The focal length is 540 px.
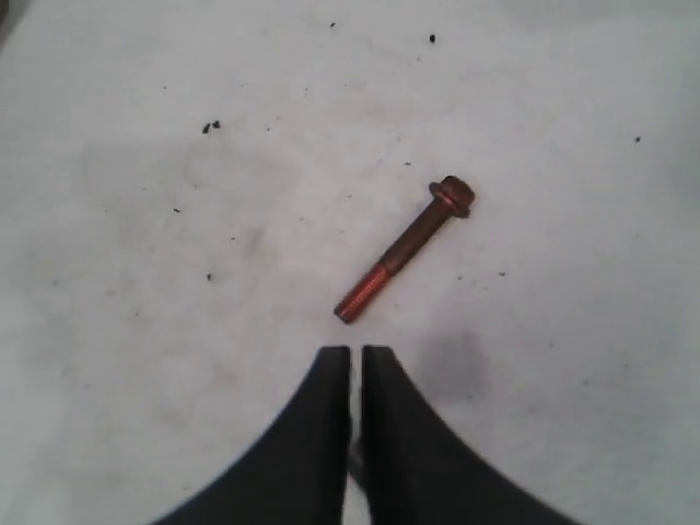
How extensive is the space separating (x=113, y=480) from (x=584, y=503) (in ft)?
0.560

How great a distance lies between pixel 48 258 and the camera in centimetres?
22.2

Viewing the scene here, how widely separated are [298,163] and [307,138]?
0.012m

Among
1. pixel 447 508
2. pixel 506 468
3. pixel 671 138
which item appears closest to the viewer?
pixel 447 508

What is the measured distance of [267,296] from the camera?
21.6 centimetres

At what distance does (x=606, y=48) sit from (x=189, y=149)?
7.41 inches

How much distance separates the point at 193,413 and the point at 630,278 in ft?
0.582

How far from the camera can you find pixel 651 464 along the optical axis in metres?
0.196

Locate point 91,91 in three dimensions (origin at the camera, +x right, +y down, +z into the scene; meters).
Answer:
(-0.115, -0.066, 0.241)

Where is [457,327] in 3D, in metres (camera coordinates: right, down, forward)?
(0.042, 0.034, 0.211)

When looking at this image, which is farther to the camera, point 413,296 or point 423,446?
point 413,296

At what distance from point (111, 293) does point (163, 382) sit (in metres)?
0.042

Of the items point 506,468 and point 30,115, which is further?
point 30,115

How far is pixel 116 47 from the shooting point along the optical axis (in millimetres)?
247

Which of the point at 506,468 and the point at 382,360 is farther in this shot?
the point at 506,468

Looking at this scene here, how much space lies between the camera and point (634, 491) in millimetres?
194

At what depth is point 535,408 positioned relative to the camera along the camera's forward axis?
20.2 cm

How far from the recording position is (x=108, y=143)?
0.235m

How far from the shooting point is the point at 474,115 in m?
0.235

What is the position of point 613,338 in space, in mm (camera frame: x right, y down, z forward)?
(100, 38, 208)

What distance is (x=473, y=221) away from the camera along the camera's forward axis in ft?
0.729

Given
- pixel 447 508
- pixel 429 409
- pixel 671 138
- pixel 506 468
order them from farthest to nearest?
pixel 671 138 → pixel 506 468 → pixel 429 409 → pixel 447 508

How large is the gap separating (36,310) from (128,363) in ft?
0.145
